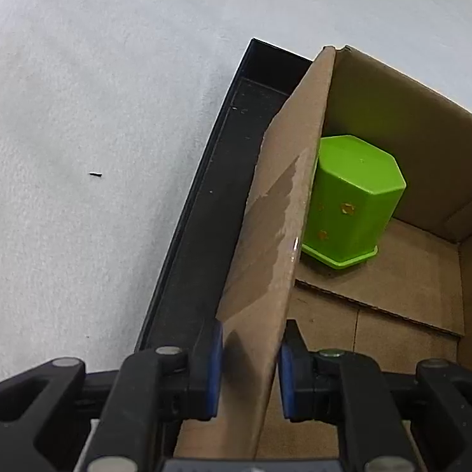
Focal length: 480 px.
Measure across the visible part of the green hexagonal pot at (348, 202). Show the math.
Real span: about 6.4 cm
Opposite edges: (344, 270), (366, 142)
Apparent span = sqrt((366 - 344)^2 + (270 - 142)^2) = 130 px
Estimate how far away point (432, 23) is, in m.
0.472
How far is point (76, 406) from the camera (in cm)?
8.3
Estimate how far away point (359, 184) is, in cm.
20.6
